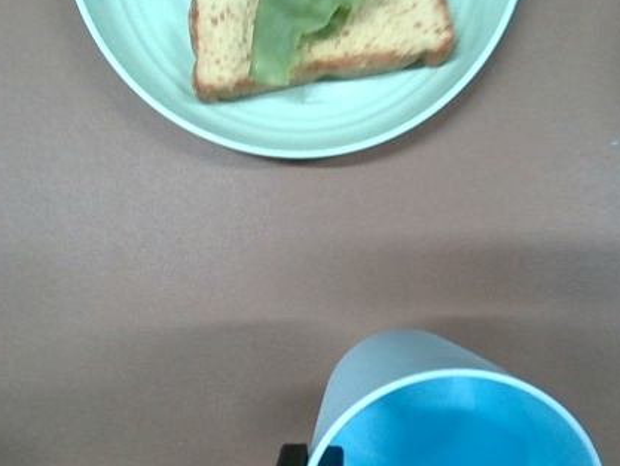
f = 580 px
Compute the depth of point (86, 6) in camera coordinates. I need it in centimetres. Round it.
26 centimetres
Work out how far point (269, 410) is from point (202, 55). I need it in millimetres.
167 millimetres
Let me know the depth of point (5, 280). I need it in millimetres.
287 millimetres
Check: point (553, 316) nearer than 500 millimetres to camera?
Yes
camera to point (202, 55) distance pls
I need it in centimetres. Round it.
26 centimetres
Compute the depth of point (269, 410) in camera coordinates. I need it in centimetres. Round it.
28 centimetres
